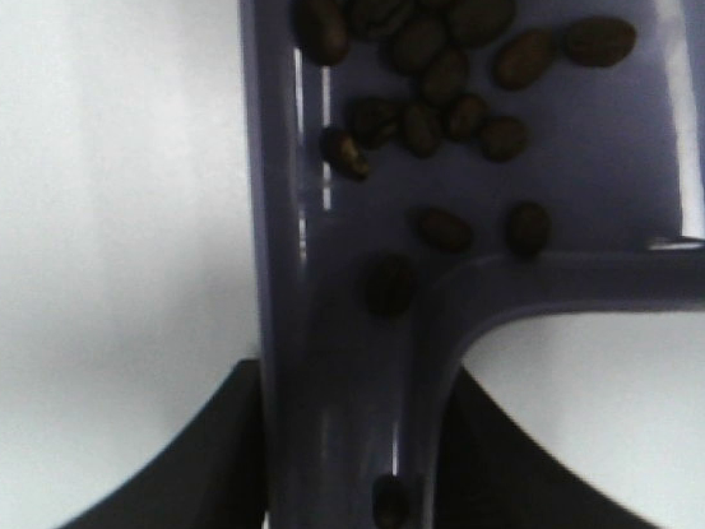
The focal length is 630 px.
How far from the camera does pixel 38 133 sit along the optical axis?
10.8 cm

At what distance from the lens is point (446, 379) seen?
10.8 centimetres

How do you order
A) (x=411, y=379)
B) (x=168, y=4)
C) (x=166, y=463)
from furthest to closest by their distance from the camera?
(x=411, y=379)
(x=168, y=4)
(x=166, y=463)

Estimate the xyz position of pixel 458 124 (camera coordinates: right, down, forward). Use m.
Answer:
(0.019, -0.025, 0.110)

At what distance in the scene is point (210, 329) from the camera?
121mm

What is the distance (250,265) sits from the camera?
11.7 centimetres

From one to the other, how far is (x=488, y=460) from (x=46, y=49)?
0.310 feet

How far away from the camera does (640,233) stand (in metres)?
0.122

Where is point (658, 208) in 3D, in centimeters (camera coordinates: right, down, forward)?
(5.8, -1.1, 12.1)

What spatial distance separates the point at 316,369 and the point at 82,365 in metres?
0.045

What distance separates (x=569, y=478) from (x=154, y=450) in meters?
0.083

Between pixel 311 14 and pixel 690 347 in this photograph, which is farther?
pixel 690 347

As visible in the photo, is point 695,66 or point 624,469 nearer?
point 695,66

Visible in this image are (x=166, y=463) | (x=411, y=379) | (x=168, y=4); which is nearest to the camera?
(x=166, y=463)

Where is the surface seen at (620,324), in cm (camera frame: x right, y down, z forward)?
(5.2, 1.2, 12.5)

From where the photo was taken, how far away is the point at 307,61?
0.351 ft

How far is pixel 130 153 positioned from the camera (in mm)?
110

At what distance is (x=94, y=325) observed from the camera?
119 millimetres

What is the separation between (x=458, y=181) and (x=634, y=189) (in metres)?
0.034

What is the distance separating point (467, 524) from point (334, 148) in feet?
0.207

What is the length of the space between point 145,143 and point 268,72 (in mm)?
25

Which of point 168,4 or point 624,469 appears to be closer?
point 168,4

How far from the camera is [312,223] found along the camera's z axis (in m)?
0.115
